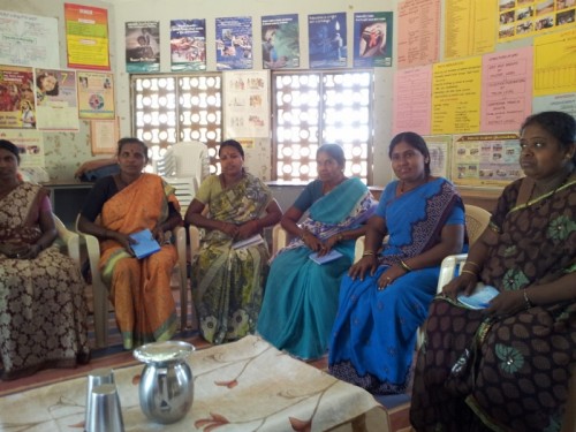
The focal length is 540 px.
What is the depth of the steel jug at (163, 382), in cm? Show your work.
Edge pixels: (164, 341), (164, 424)
True span ≈ 21.5 cm
Span in pixels = 424 − 341 = 83 px
Distance = focal length × true span ÷ span in pixels = 540 × 21.5 ÷ 83 = 139.9 cm
